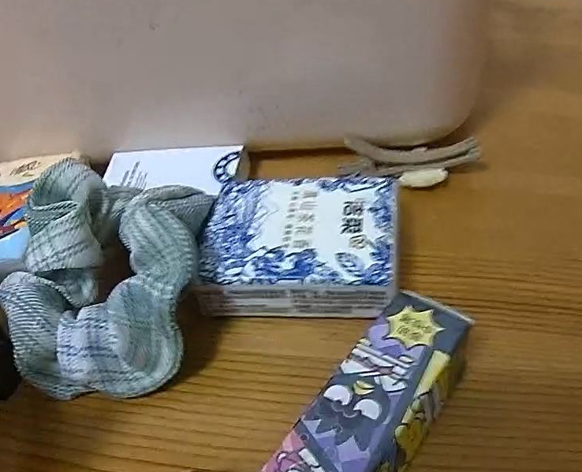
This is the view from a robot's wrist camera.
how far away is the spot at pixel x=508, y=159 from the camera in this shot
I need it in centimetres.
Close to 23.8 cm.
What depth would a depth sensor at the camera report for the spot at pixel x=408, y=450? I need it in centimetres.
Around 14.5 cm.
How far back from the lens is the spot at pixel x=494, y=230? I need it in centimetres.
20.9 cm.
Find the depth of the spot at pixel x=304, y=286. I need it in centimetres.
It's about 17.9 cm away.
the camera and the spot at pixel x=555, y=381 more than 22 cm apart? (Y/N)
N
